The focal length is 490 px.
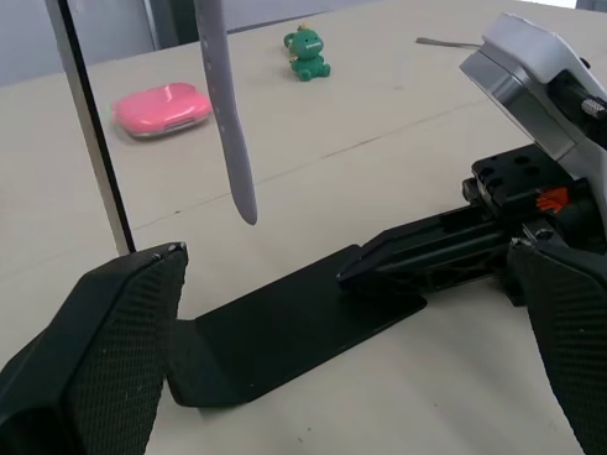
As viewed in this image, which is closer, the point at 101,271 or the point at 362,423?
the point at 101,271

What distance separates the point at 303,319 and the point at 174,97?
31.0 centimetres

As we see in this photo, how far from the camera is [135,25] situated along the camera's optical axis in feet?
2.663

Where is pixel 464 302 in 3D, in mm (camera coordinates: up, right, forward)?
(-34, 73, 220)

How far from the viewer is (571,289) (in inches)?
3.10

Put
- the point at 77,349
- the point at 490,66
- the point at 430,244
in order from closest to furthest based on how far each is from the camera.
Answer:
the point at 77,349 < the point at 490,66 < the point at 430,244

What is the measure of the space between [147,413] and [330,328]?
0.143 m

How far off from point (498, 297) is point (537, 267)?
0.445 ft

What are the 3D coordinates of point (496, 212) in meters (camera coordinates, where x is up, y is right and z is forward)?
(0.007, 0.084, 0.209)

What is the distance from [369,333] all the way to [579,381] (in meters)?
0.138

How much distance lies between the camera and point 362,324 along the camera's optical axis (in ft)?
0.714

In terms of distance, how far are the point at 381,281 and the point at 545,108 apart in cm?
10.3

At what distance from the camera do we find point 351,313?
0.735 ft

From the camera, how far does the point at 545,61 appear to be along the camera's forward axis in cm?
15.7

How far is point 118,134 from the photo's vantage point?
445 mm

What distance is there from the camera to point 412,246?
0.225 meters

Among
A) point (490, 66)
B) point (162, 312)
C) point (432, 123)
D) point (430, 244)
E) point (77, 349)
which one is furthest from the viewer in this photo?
point (432, 123)

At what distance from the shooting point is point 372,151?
14.54 inches

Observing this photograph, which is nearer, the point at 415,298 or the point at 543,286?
the point at 543,286

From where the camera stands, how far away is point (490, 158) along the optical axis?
228mm

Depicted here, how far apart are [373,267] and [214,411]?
0.305ft

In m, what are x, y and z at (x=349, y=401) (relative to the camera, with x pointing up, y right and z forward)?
(-0.067, 0.017, 0.189)
